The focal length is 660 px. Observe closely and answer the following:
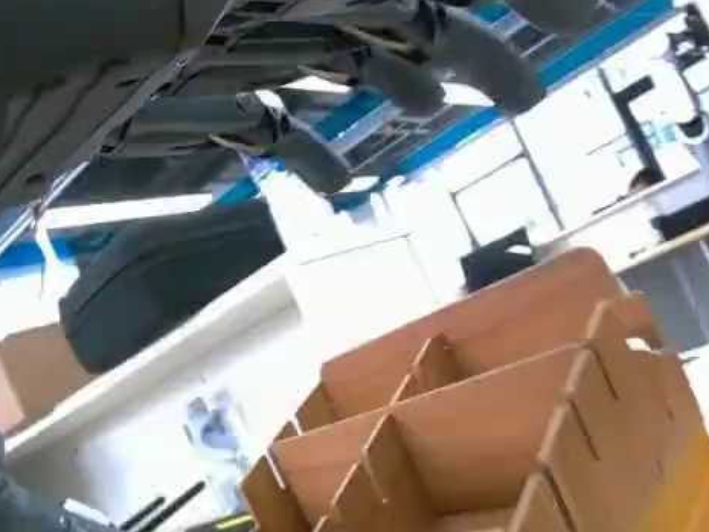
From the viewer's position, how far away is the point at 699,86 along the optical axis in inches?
67.30

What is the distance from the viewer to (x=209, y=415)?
1003 millimetres

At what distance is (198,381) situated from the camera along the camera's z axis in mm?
1011

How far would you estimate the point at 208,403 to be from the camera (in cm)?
100.4

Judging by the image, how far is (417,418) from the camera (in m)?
0.27

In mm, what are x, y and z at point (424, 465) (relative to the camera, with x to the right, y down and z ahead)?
(30, 84, 271)

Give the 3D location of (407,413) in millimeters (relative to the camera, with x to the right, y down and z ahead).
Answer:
(23, 61, 270)

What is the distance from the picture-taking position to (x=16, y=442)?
1.00m

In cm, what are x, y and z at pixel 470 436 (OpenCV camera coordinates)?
(4.6, 6.7, 25.1)

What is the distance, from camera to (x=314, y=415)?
37.4cm

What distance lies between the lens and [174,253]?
2.371 feet

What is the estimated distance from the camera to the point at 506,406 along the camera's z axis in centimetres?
23.5
